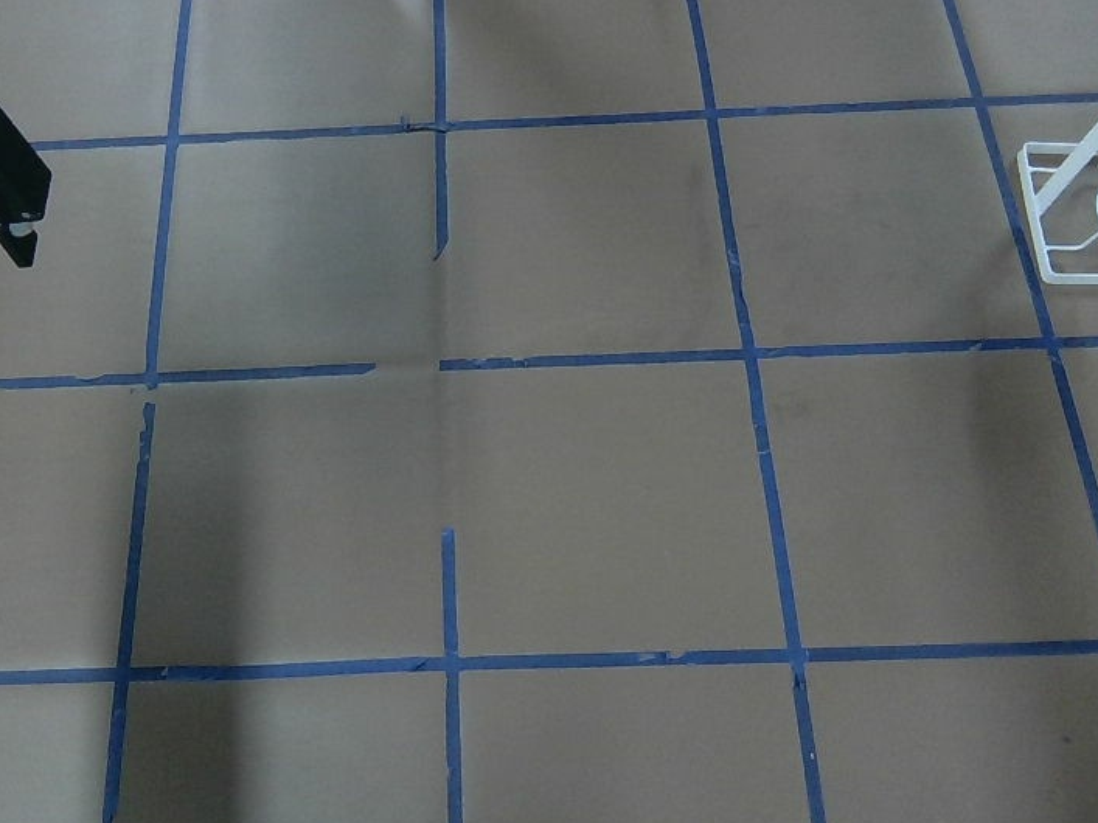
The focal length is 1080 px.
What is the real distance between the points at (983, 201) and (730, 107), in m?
0.226
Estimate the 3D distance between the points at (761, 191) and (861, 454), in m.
0.247
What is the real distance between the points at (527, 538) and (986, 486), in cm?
34.9
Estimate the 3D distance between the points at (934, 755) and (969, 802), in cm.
3.5
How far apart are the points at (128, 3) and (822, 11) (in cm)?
66.2
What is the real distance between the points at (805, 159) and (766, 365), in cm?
20.7
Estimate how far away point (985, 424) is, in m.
0.837
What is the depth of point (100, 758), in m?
0.773
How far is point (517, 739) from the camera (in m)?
0.760
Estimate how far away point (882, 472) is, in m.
0.827
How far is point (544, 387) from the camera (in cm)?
86.9
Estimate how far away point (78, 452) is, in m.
0.871
